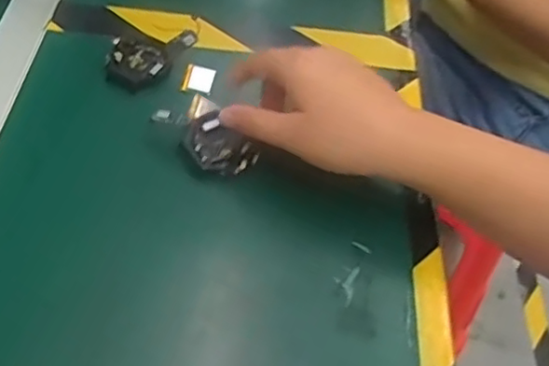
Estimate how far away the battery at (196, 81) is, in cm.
47.6
